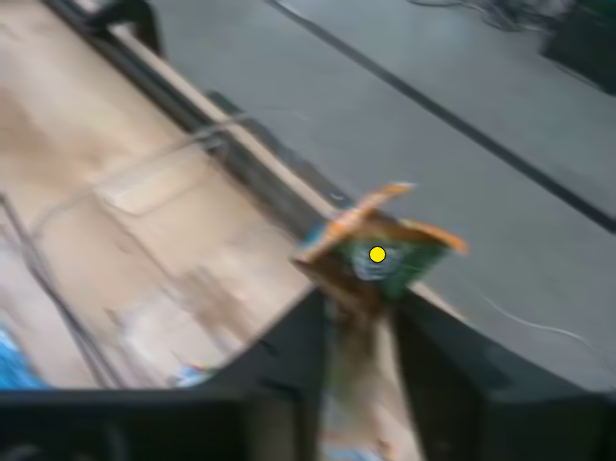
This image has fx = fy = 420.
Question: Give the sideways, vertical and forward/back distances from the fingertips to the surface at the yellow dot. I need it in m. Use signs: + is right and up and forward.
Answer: +0.002, +0.017, -0.008

